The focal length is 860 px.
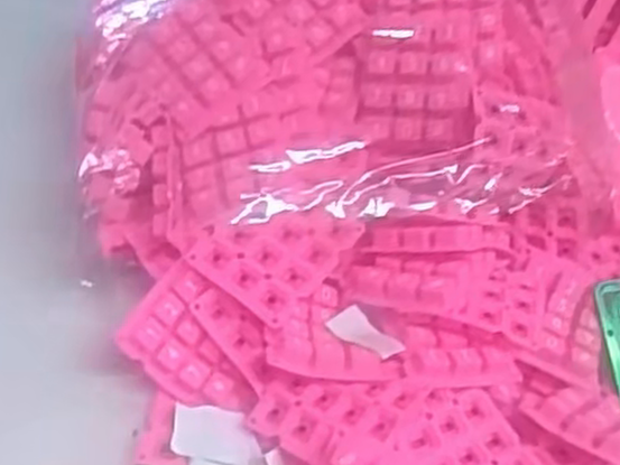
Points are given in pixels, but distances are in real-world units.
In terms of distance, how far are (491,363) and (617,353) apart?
2.61 inches

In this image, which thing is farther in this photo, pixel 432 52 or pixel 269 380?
pixel 432 52

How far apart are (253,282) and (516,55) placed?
17.0cm

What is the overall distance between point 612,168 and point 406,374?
0.148 m

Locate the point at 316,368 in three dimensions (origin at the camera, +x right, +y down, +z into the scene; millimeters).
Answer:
(3, 53, 337)

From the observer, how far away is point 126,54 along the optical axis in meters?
0.399

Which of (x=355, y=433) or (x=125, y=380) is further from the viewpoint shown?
(x=125, y=380)

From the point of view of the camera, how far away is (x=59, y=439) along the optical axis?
0.348 metres

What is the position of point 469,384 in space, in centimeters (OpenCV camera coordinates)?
(6.5, 6.2, 35.3)

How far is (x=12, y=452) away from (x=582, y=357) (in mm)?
244

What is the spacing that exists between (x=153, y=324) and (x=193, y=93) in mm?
104

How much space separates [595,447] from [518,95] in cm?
15.5

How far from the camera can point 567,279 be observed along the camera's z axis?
39.6 cm

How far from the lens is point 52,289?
40.0 cm

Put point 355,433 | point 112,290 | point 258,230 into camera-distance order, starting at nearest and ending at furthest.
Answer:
point 355,433 → point 258,230 → point 112,290

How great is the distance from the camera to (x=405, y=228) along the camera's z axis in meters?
0.373

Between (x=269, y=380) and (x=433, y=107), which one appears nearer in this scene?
(x=269, y=380)

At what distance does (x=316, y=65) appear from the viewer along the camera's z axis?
407 millimetres

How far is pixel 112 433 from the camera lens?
1.152 ft

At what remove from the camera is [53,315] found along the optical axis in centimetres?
38.6

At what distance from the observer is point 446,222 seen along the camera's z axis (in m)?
0.367

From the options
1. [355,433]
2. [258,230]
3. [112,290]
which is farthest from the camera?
[112,290]

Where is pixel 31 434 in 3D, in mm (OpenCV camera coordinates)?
(-115, 83, 349)
